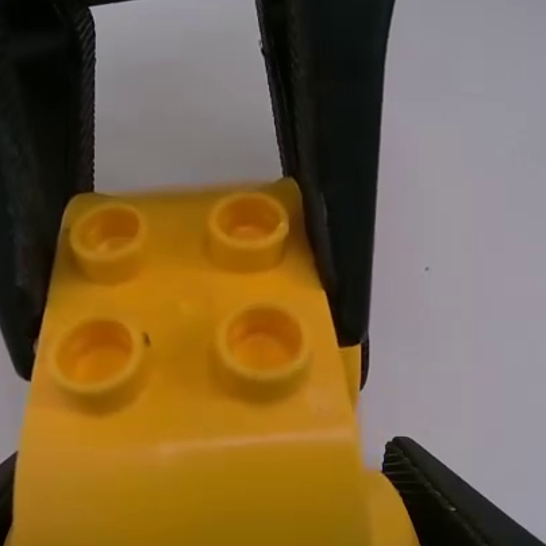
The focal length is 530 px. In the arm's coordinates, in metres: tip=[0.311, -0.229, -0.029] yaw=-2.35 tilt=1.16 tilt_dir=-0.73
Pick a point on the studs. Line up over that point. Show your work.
Studs: at (260, 341)
Spot straight below the gripper: (216, 472)
Offset right in the picture ~ 0.009 m
Offset up in the picture ~ -0.002 m
Picture right, in the arm's axes = (cos(yaw), sin(yaw)) = (cos(-2.35), sin(-2.35)) = (-0.703, -0.711)
Picture up, in the arm's axes = (-sin(yaw), cos(yaw)) = (0.711, -0.703)
Move = offset right * picture right + offset up * picture up = 0.009 * (-0.703, -0.711) + (-0.002) * (0.711, -0.703) = (-0.008, -0.005) m
Target = tip + move = (0.311, -0.229) + (-0.008, -0.005) = (0.303, -0.234) m
Length of the move = sqrt((-0.008)**2 + (-0.005)**2) = 0.009 m
Lined up to begin with (within 0.02 m)? 0.009 < 0.02, so yes
